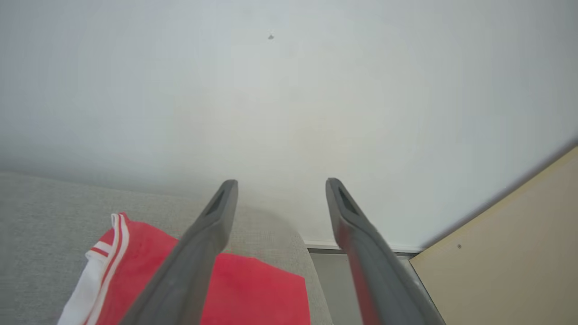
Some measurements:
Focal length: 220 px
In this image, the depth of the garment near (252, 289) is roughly 216 millimetres.
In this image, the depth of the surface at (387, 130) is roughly 405 millimetres.
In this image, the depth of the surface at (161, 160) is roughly 350 millimetres.
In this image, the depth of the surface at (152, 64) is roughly 262 millimetres.
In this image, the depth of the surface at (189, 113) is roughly 311 millimetres.
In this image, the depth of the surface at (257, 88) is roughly 308 millimetres.
